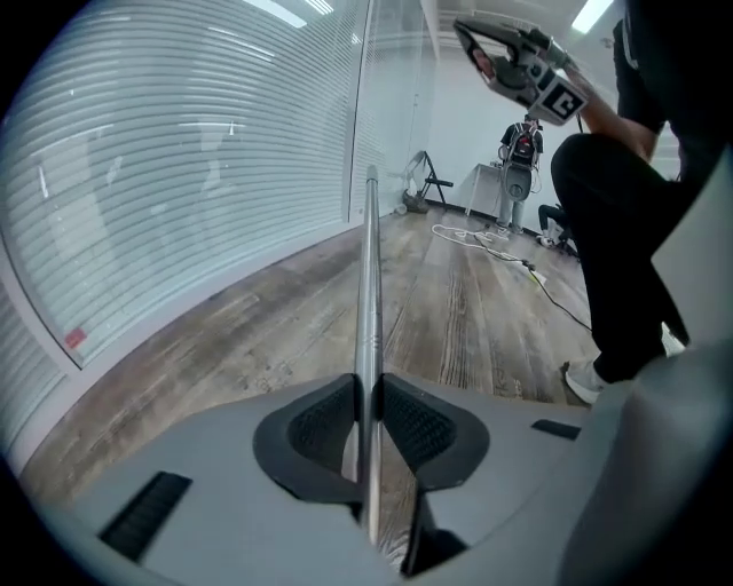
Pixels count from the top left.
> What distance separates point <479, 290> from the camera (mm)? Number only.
477
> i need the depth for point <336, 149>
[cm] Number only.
60.3
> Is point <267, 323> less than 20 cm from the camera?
no
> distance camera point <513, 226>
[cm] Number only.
178.1
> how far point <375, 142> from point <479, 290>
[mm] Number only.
964
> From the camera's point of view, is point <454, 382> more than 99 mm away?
yes
